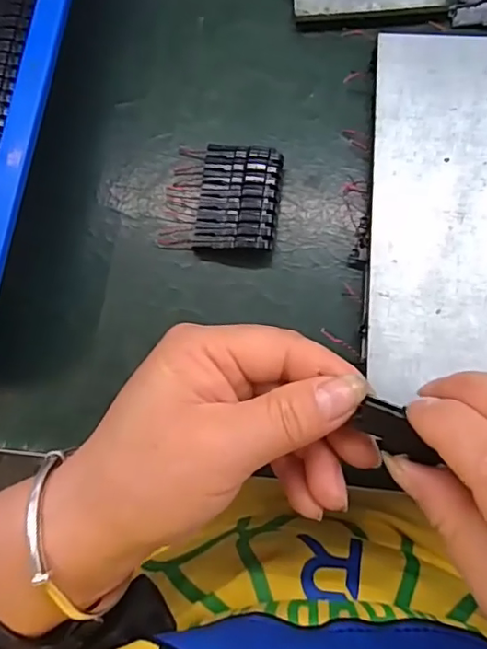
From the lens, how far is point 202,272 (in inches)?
10.84

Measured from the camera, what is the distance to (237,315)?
0.894ft

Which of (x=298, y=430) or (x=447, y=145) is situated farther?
(x=447, y=145)

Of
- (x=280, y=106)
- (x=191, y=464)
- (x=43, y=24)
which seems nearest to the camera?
(x=191, y=464)

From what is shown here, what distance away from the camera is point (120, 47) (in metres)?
0.292

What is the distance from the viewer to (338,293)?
268mm

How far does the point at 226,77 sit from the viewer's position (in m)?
0.289

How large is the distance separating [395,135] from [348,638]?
22.2cm

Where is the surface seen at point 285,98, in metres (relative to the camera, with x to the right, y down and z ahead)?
(0.023, -0.121, 0.284)

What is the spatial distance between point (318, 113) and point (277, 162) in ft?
0.135

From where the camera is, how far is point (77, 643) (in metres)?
0.246

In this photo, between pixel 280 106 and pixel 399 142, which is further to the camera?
pixel 280 106

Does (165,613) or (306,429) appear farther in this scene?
(165,613)

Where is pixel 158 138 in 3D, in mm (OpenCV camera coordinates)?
(-44, -98, 284)

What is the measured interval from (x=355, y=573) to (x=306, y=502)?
8.8 cm

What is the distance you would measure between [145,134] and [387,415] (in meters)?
0.188

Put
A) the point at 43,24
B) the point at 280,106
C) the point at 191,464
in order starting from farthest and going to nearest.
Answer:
the point at 280,106
the point at 43,24
the point at 191,464

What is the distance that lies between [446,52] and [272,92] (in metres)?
0.090

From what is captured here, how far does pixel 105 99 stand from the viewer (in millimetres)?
284

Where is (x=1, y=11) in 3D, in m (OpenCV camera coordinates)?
(-0.119, -0.155, 0.268)

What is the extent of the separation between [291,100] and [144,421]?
187 millimetres

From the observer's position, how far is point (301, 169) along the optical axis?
0.908ft

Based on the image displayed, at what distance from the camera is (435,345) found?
0.244 meters
